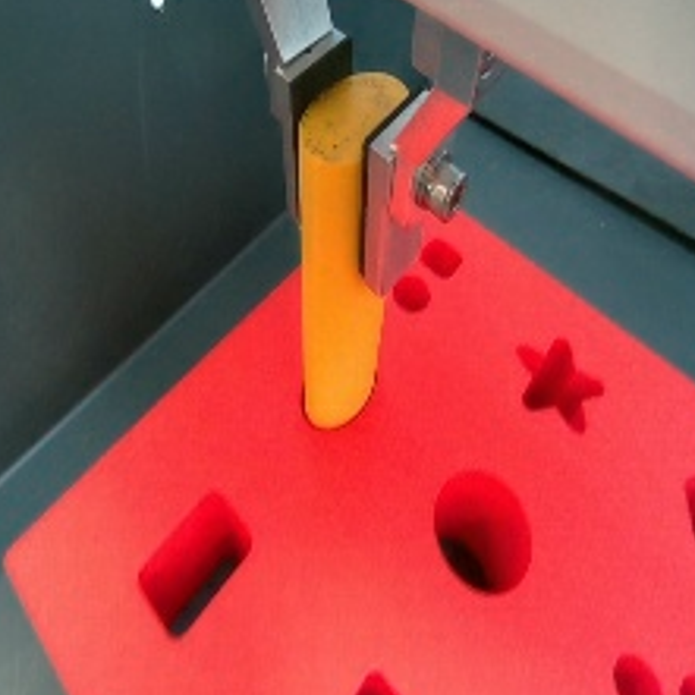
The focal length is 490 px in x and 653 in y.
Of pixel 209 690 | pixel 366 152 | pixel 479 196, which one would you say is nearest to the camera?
pixel 366 152

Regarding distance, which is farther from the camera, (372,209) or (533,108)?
(533,108)

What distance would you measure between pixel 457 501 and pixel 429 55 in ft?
0.45

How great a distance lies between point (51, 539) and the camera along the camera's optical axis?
0.537 feet

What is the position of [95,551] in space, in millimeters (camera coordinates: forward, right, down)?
(163, -85, 52)

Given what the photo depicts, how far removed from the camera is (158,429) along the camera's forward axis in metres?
0.19

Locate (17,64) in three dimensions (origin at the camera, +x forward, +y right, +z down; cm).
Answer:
(18.8, -13.3, -8.6)

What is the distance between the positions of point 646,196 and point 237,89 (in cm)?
27.6

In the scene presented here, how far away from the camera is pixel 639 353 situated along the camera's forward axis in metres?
0.22

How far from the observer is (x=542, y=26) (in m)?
0.07

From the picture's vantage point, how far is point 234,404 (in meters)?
0.20

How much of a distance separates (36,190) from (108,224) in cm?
3.5

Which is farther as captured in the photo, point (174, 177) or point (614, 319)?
point (614, 319)

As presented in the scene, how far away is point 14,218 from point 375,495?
17.4 cm

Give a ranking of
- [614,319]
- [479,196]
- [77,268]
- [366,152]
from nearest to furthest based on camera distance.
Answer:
[366,152] → [77,268] → [614,319] → [479,196]

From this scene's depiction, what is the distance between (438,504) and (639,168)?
26.2 cm

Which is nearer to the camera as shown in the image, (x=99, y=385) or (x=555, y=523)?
(x=555, y=523)

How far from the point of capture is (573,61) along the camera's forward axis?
0.220 ft

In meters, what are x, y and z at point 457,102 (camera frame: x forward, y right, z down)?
(0.103, 0.023, -0.039)

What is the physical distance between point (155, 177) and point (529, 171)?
0.26 metres

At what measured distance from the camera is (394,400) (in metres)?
0.20

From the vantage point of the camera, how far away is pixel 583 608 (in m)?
0.17

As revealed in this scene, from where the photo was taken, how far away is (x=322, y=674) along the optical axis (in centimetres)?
15.2
